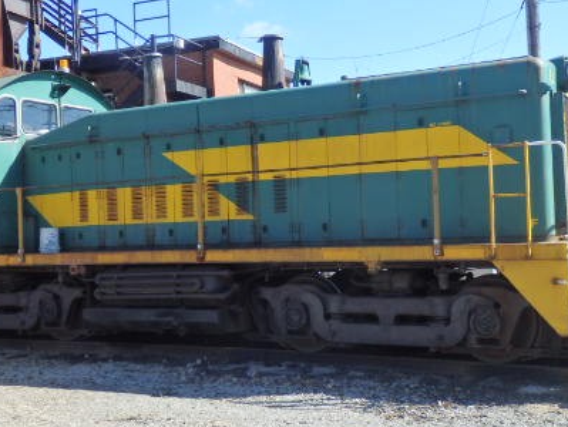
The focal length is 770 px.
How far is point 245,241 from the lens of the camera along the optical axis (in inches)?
339

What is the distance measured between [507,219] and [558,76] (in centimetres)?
154

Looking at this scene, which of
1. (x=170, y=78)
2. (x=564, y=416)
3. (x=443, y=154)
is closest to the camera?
(x=564, y=416)

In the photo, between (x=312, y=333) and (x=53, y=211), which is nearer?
(x=312, y=333)

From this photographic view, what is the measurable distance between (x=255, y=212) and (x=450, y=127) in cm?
234

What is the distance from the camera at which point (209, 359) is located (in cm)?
841

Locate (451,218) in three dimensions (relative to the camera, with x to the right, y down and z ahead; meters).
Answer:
(1.67, 0.05, 7.64)

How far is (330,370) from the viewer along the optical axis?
7611 millimetres

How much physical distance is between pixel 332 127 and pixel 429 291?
1994 millimetres

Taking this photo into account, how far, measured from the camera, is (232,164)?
866cm

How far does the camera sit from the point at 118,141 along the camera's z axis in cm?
937

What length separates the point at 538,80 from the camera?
722 centimetres

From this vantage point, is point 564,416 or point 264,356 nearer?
point 564,416

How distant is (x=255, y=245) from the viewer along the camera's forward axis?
853 centimetres

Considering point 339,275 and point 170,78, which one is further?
point 170,78

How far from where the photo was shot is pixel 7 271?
389 inches

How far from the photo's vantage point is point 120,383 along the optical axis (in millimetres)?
7557

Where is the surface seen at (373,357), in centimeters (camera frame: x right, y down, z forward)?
(90, 144, 772)

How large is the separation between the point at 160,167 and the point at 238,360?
2493 mm

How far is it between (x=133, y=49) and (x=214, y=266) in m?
14.1

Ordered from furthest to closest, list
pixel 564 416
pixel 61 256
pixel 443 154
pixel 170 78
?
1. pixel 170 78
2. pixel 61 256
3. pixel 443 154
4. pixel 564 416

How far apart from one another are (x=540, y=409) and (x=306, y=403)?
189 centimetres

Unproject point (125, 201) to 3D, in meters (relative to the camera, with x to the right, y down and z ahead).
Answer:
(-1.92, -0.15, 9.31)
